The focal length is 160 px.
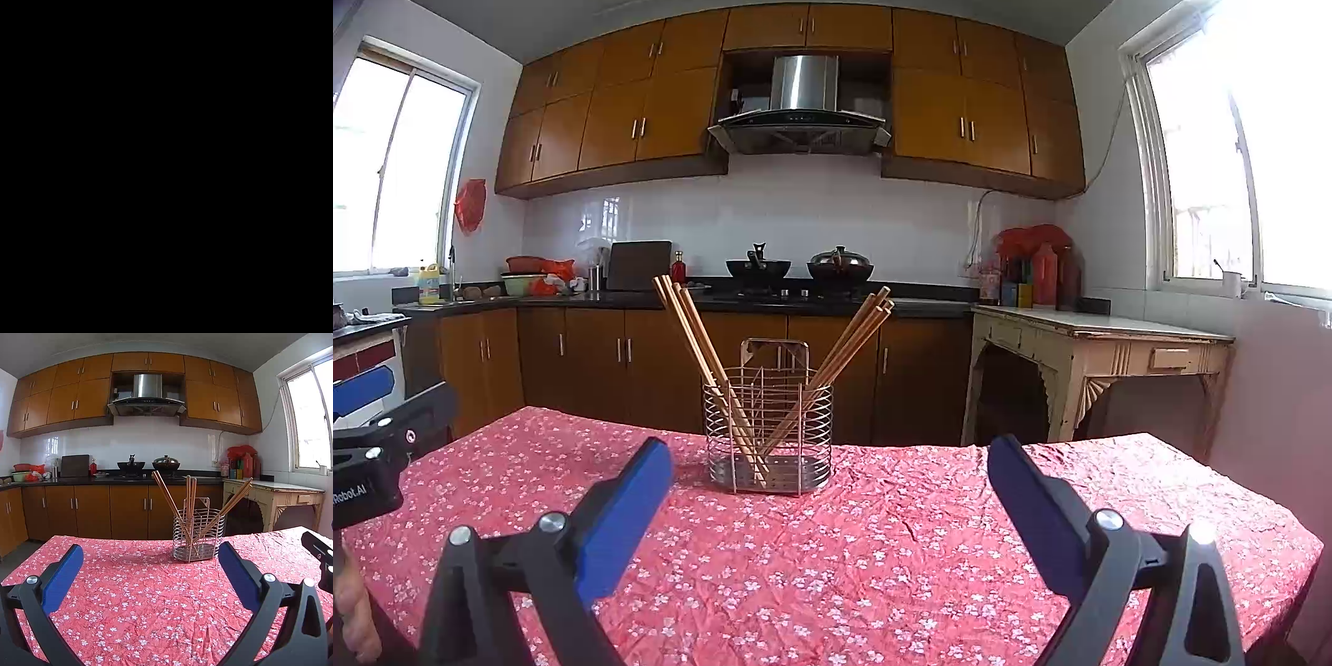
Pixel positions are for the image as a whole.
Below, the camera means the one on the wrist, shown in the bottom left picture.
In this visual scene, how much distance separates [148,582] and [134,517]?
128.5cm

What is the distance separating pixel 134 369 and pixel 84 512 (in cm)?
175.7

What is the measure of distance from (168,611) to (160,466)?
5.290 ft

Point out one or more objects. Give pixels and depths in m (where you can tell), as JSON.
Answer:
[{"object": "red floral cloth", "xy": [141, 603], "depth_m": 0.265}, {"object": "wire metal utensil holder", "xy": [198, 537]}, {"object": "cream side table", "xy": [276, 492], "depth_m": 0.861}]

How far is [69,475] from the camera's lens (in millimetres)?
1835

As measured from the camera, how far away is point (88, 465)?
188.7cm

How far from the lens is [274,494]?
2.825 feet

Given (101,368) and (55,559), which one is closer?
(55,559)

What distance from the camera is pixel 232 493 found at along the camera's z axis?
143.1 centimetres

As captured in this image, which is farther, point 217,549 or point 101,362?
point 101,362

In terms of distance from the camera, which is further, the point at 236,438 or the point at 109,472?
the point at 236,438

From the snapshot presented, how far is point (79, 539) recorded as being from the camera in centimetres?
50.6

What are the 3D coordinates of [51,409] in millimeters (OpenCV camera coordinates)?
(-1372, -1111, 1396)

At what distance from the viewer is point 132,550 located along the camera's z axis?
479mm

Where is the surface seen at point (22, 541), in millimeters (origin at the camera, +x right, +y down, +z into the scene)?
(-1685, 513, 1321)

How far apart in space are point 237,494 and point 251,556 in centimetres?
21.3

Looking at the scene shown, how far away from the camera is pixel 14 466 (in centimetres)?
145.5

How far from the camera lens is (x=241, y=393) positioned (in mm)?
1693
